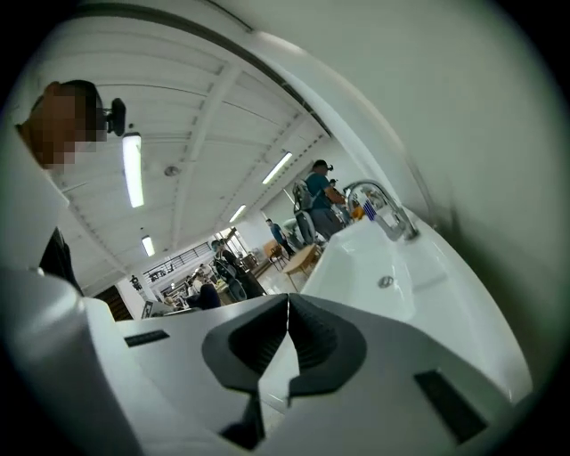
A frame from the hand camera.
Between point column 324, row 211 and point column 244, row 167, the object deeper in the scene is point column 244, row 167.
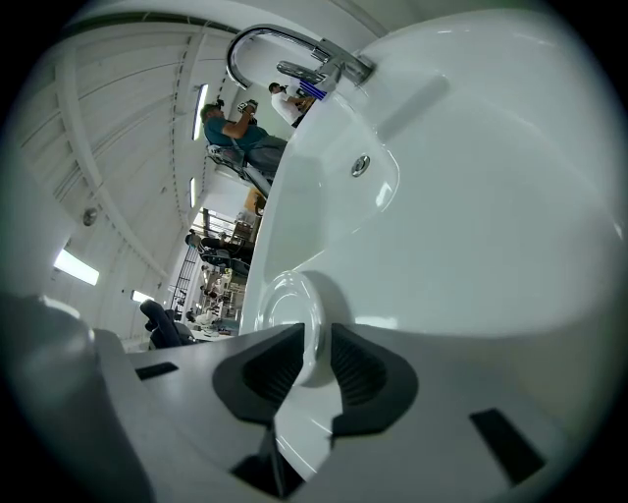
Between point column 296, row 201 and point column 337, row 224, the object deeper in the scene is point column 296, row 201.
